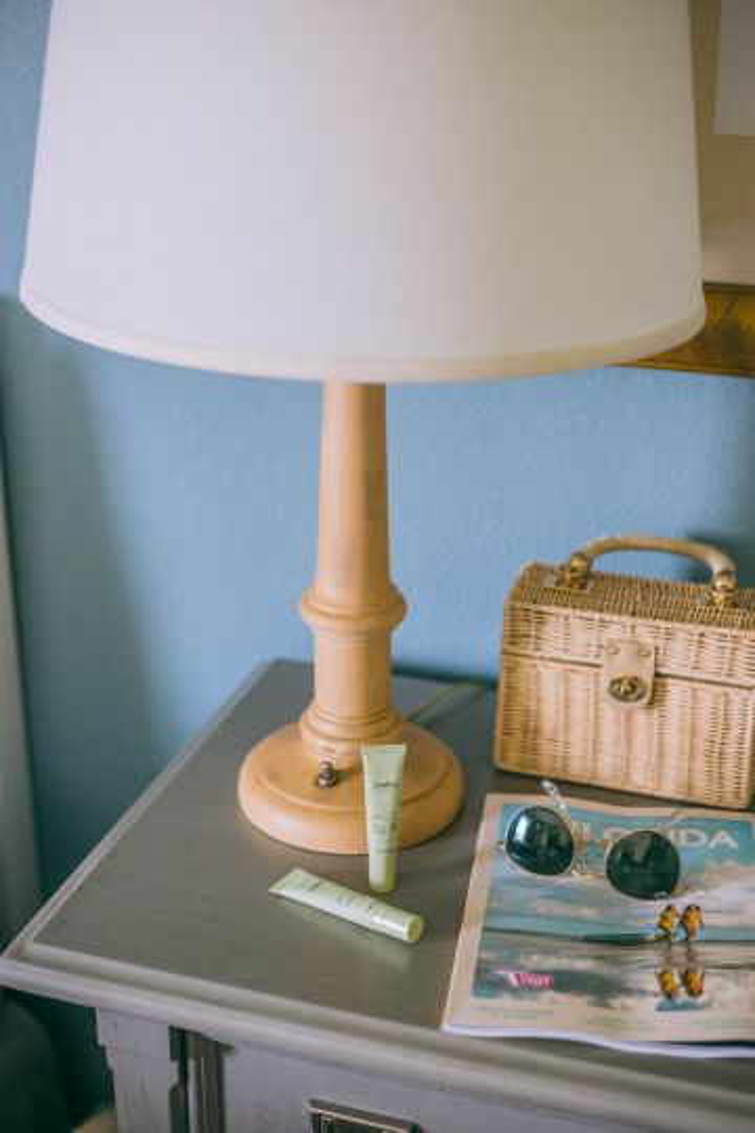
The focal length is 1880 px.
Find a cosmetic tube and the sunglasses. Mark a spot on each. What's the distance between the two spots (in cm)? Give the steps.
Cosmetic tube: pixel (349, 905), depth ~ 136.2 cm
Sunglasses: pixel (594, 854), depth ~ 142.3 cm
Gap across the image ~ 18.7 cm
Depth gap = 142.3 - 136.2 = 6.1 cm
Total distance = sqrt(gap across the image**2 + depth gap**2) = sqrt(18.7**2 + 6.1**2) = 19.7 cm
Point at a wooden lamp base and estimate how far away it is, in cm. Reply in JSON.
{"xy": [349, 664], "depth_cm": 144.5}
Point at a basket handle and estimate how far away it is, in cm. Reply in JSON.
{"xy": [655, 544], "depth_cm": 150.2}
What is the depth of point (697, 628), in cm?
142.7
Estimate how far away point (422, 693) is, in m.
1.66
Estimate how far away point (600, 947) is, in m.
1.33
